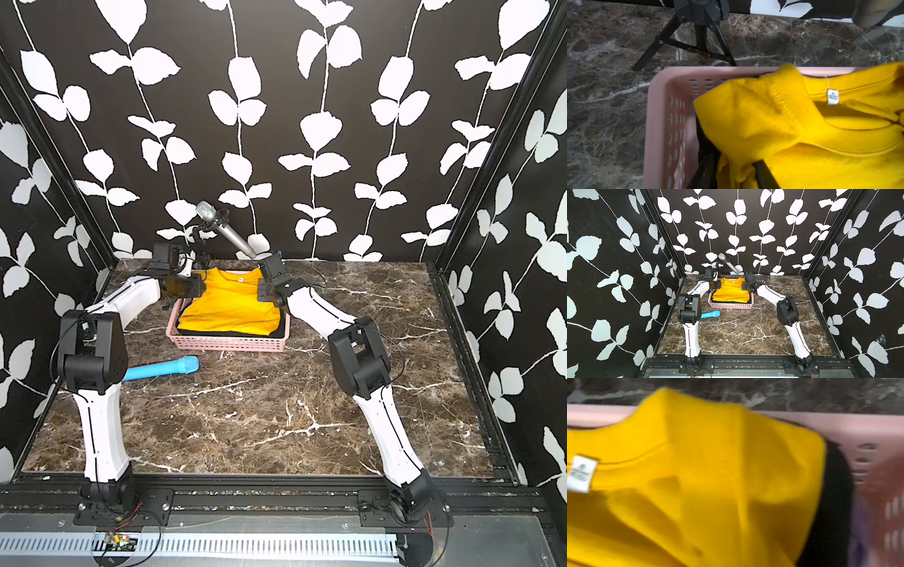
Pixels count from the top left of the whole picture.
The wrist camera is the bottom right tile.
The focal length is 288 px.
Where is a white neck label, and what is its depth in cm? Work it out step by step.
Pixel: (580, 473)
Endpoints: (574, 492), (586, 456)
Size in the image = sqrt((586 - 574)^2 + (492 - 456)^2) = 38 px
Physical size: about 1.8 cm
Distance = focal length * physical size / size in the image = 288 * 1.8 / 38 = 13.6 cm
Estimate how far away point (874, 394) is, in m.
0.20
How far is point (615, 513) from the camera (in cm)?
13.7
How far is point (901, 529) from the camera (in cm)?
12.5
